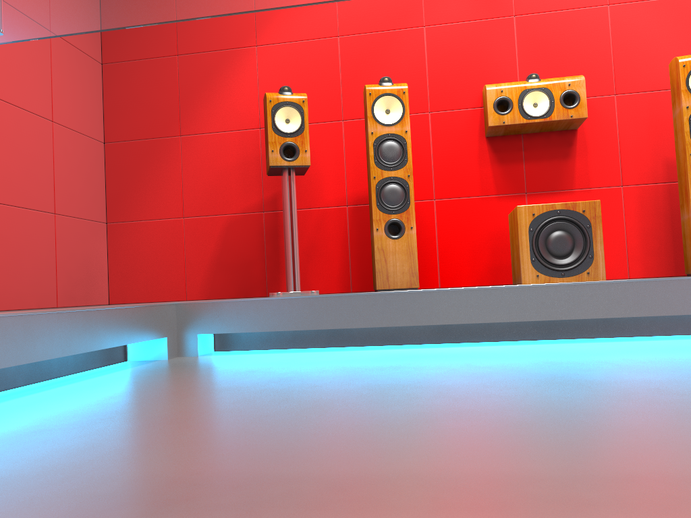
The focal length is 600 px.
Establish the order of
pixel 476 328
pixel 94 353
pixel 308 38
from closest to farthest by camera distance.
1. pixel 94 353
2. pixel 476 328
3. pixel 308 38

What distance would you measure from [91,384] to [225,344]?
3.18 ft

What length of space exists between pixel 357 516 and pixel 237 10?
57 cm

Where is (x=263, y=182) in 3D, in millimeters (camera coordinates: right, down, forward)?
(-484, -452, 3534)

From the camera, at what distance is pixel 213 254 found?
3.56 meters

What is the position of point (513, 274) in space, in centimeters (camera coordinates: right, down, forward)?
(84, 8, 298)

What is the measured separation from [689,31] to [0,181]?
358 centimetres

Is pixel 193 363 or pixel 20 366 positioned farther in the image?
pixel 193 363

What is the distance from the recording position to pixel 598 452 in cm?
92

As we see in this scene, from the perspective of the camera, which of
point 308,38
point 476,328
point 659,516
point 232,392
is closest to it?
point 659,516

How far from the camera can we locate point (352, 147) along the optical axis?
11.4ft

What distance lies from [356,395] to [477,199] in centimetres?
207

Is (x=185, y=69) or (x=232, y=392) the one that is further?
(x=185, y=69)

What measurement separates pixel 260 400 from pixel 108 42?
10.1 ft

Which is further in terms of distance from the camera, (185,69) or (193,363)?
(185,69)

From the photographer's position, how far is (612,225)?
3215 mm

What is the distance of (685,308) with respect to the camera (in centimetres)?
241

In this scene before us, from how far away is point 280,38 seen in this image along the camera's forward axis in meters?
3.56

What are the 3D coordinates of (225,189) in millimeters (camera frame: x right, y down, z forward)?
(-719, -417, 3571)

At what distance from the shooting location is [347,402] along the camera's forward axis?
4.70 feet

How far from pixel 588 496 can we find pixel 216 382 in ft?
4.37

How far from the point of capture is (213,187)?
3582 millimetres

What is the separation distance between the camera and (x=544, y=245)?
2.69 m
